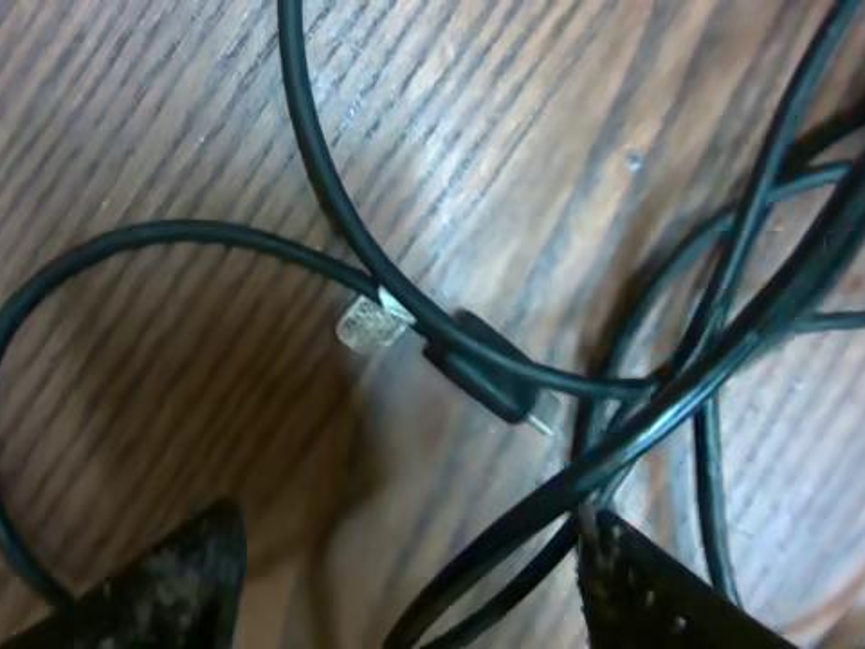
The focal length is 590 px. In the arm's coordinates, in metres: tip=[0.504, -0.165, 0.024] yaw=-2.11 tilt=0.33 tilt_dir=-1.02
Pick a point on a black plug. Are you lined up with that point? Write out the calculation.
Black plug: pixel (485, 368)
Spot straight below the gripper: (397, 469)
Gap right in the picture ≈ 0.017 m
Gap up in the picture ≈ 0.023 m
Picture right, in the arm's axes = (cos(yaw), sin(yaw)) = (cos(-2.11), sin(-2.11)) = (-0.513, -0.858)
Picture up, in the arm's axes = (-sin(yaw), cos(yaw)) = (0.858, -0.513)
Move = gap right × picture right + gap up × picture up = 0.017 × (-0.513, -0.858) + 0.023 × (0.858, -0.513) = (0.011, -0.026) m
New position = tip + move = (0.504, -0.165) + (0.011, -0.026) = (0.515, -0.191) m
Distance to move = √(0.011² + (-0.026)²) = 0.028 m
Lined up (within 0.02 m)? 0.028 ≥ 0.02, so no
